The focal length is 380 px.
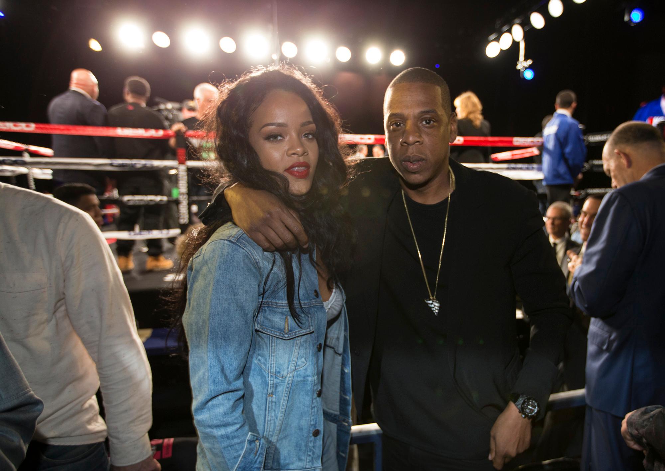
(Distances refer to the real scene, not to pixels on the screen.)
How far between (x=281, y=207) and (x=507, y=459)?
1.22m

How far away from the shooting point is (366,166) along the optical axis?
6.10ft

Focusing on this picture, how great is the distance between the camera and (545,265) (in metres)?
1.47

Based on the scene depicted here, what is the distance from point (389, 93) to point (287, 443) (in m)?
1.48

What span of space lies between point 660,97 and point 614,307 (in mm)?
7910

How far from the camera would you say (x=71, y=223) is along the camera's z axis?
125cm

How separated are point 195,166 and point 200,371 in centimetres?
346

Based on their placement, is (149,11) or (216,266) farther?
(149,11)

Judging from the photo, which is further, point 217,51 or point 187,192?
point 217,51

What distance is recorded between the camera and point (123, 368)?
4.25 feet

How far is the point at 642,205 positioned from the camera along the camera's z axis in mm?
1807

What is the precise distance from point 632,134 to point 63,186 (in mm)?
3842

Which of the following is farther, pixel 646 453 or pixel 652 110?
pixel 652 110

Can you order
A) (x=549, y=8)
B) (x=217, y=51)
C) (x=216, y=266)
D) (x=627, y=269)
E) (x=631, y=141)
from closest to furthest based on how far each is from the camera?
(x=216, y=266), (x=627, y=269), (x=631, y=141), (x=549, y=8), (x=217, y=51)

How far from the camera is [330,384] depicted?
1451 mm

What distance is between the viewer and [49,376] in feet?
4.04

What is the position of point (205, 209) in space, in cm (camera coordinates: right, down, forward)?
(-44, -9, 129)

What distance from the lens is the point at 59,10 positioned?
2.23m

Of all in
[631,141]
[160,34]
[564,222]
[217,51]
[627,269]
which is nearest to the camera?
[627,269]

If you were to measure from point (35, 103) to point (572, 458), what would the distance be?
4.12m

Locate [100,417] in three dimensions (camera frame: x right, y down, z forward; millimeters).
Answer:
(-841, 659, 1361)

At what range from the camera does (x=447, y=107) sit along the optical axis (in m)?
1.73

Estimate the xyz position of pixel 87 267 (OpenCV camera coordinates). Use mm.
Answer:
(-820, 109, 1259)
